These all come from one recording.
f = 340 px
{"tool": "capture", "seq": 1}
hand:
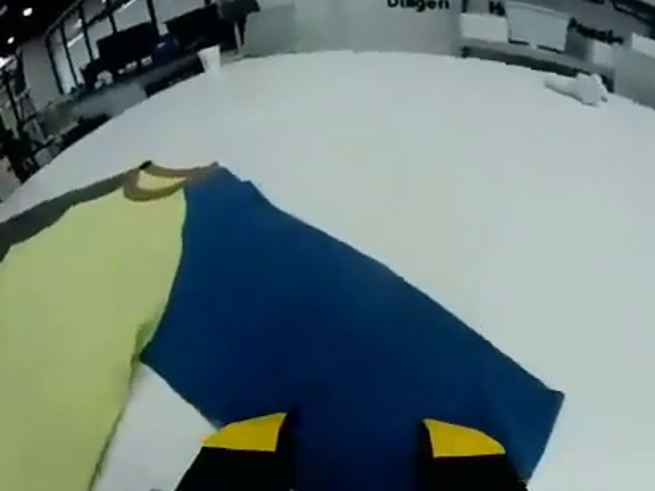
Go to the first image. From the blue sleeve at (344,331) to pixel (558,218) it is 19.4 centimetres.
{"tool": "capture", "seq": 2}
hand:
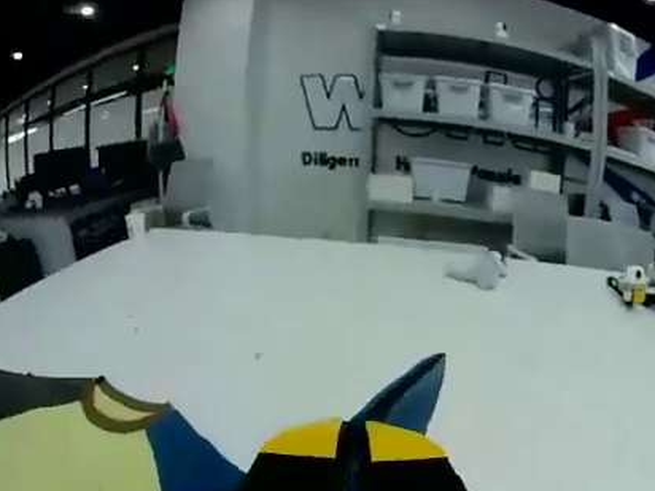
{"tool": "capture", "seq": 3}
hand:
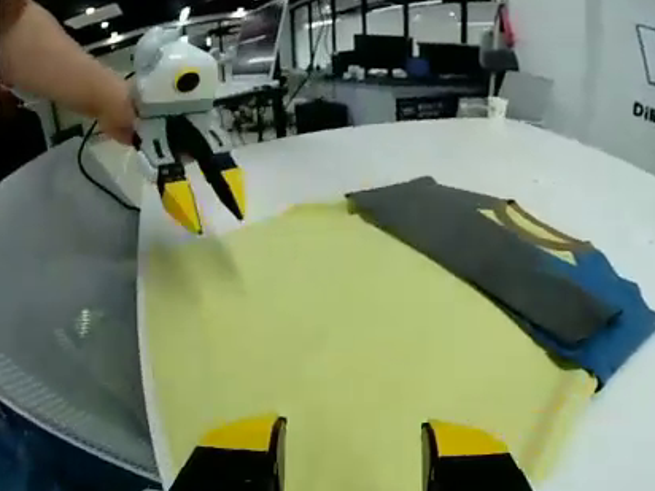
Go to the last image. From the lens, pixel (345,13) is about 481.3 centimetres away.
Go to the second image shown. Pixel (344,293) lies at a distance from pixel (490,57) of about 217.2 centimetres.
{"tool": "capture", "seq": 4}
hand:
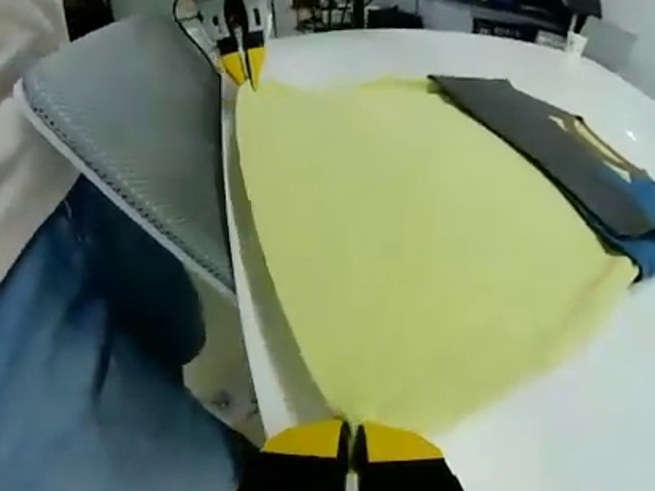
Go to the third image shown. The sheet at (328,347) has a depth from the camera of 22.5 centimetres.
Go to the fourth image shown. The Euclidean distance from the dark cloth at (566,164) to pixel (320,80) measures 31.5 centimetres.
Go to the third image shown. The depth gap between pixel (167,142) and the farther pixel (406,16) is 351.4 centimetres.
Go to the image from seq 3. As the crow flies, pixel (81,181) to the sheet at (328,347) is 37.5 centimetres.
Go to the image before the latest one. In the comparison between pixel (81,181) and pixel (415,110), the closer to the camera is pixel (81,181).
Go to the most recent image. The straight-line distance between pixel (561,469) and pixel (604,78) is 101.1 centimetres.
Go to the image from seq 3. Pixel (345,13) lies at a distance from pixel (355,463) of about 624.3 centimetres.
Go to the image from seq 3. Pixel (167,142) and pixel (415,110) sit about 230.6 centimetres from each other.
